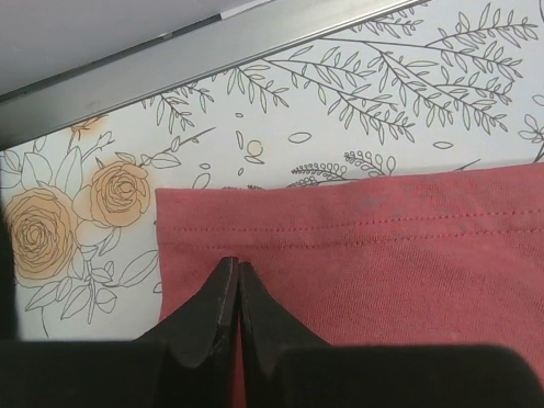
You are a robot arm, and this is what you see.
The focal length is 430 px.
The spot at column 361, row 30 sits 15.5 centimeters from the camera.
Of the spot at column 484, row 174 and the spot at column 125, row 3, the one nearer the lens is the spot at column 484, row 174.
Comparing the spot at column 103, row 231 with the spot at column 453, row 218, the nearer to the camera is the spot at column 453, row 218.
The spot at column 466, row 11 is at a depth of 14.9 centimeters.
Taking depth into account, the spot at column 125, row 3 and the spot at column 361, row 30 are 8.9 centimeters apart.
The distance of the spot at column 453, row 218 from the spot at column 158, row 274 is about 10.4 centimeters.
